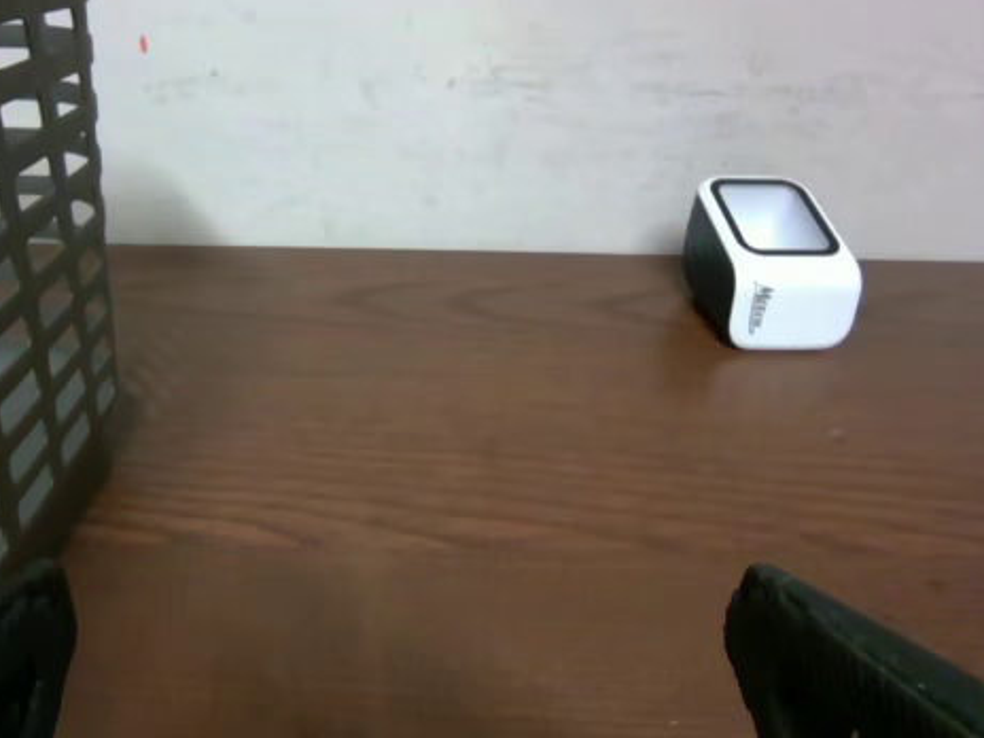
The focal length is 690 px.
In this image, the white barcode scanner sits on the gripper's right.
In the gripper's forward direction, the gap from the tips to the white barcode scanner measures 35cm.
